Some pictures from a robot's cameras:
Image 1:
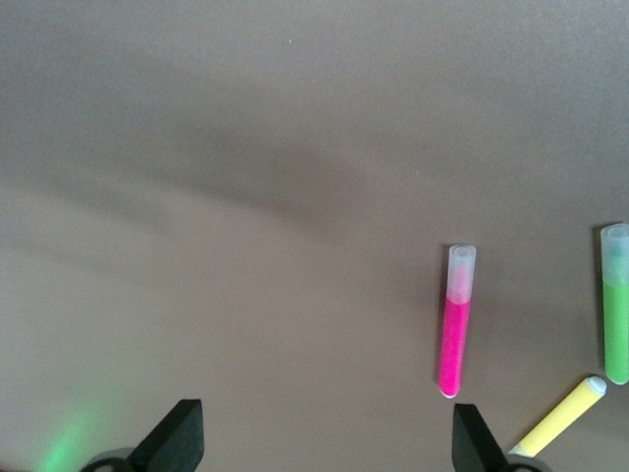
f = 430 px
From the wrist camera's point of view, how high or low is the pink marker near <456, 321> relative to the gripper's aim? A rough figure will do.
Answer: The up/down move of the end effector in its own frame that lines it up with the pink marker near <456, 321> is 18 millimeters up.
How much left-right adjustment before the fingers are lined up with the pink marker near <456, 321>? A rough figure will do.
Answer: The left/right gap between the gripper fingers and the pink marker near <456, 321> measures 76 millimeters to the right.
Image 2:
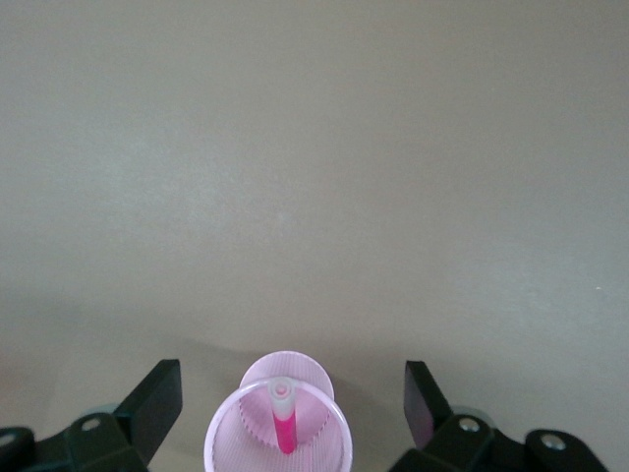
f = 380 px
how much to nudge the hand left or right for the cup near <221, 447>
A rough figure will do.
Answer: Taken left-right from the claw, the cup near <221, 447> is located 53 millimeters to the left.
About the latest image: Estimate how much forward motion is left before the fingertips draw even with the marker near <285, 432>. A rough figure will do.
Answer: The approach depth from the fingertips to the marker near <285, 432> is about 87 millimeters.
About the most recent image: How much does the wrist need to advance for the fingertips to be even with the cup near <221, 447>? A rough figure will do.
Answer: The axial distance from the jaws to the cup near <221, 447> is 80 millimeters.
